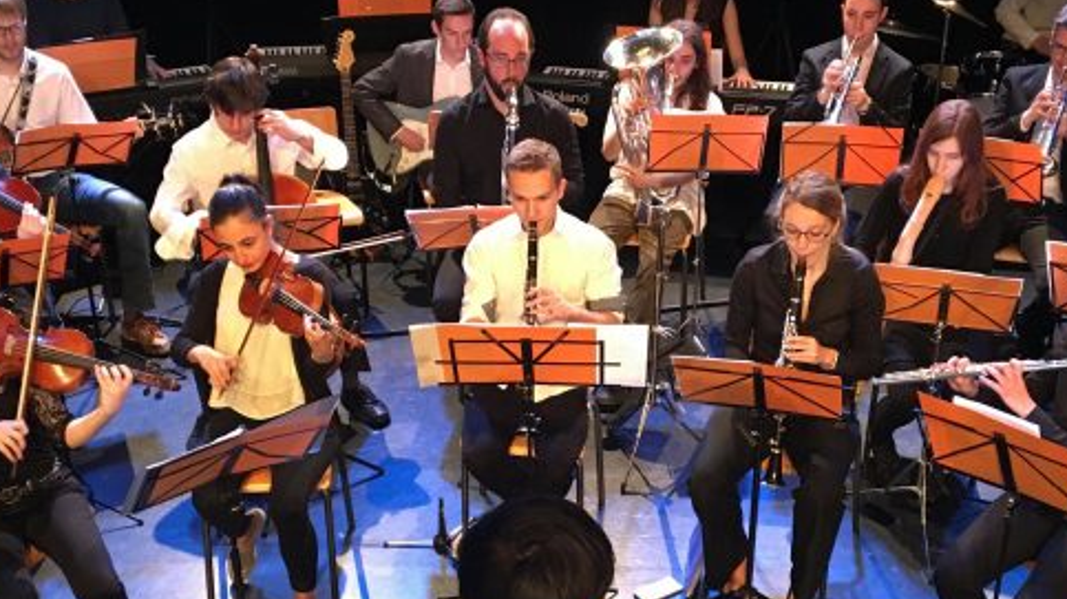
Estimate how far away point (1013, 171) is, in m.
5.371
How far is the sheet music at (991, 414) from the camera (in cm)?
359.4
